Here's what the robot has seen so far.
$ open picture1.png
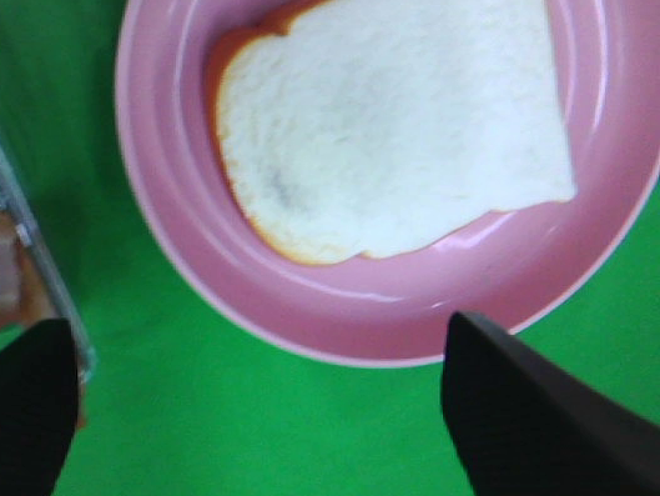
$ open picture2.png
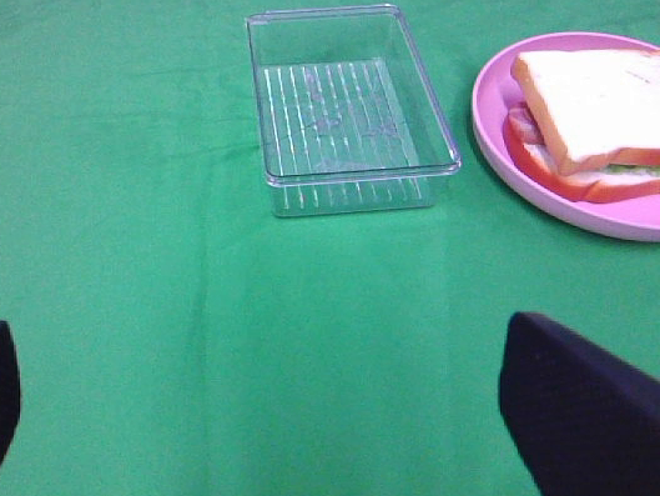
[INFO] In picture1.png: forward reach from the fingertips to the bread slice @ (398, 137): 11.3 cm
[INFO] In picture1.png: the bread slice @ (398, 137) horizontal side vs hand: right
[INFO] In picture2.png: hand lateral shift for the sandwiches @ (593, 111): 25.1 cm to the right
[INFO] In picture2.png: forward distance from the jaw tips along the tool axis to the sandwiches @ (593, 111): 34.3 cm
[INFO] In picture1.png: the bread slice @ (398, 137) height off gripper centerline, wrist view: 1.4 cm up
